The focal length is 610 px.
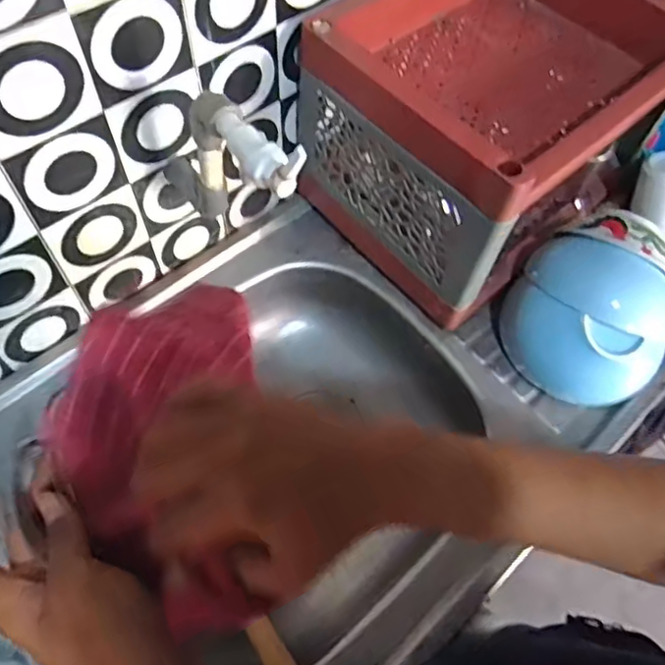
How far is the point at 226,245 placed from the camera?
0.801 m

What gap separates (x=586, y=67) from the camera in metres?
0.679

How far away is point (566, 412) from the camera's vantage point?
0.730 metres

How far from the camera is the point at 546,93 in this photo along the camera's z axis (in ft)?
2.203

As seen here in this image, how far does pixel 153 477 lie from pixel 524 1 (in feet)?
2.366

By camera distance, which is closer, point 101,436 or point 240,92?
point 101,436

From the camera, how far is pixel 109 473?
0.354 m

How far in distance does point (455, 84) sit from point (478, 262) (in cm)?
21.8

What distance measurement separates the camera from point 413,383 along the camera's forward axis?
815 mm

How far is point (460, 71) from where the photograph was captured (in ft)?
2.235

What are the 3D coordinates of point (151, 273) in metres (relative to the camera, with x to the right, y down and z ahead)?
(-0.230, -0.078, 0.763)

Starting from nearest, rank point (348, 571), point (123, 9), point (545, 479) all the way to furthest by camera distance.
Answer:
point (545, 479)
point (123, 9)
point (348, 571)

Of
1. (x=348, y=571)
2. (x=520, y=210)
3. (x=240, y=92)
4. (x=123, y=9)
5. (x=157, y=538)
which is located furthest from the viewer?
(x=348, y=571)

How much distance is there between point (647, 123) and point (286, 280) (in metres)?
0.512

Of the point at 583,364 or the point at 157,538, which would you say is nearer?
the point at 157,538

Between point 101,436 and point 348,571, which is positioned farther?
point 348,571

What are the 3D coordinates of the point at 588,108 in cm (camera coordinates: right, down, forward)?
(28.4, -25.0, 65.1)

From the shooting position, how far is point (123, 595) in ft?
1.029

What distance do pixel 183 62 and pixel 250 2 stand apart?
8.8cm

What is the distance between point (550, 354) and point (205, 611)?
1.685 feet

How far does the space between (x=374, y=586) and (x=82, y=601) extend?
1.637 ft

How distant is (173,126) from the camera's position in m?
0.592

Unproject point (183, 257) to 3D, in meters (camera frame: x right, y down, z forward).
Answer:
(-0.195, -0.100, 0.781)
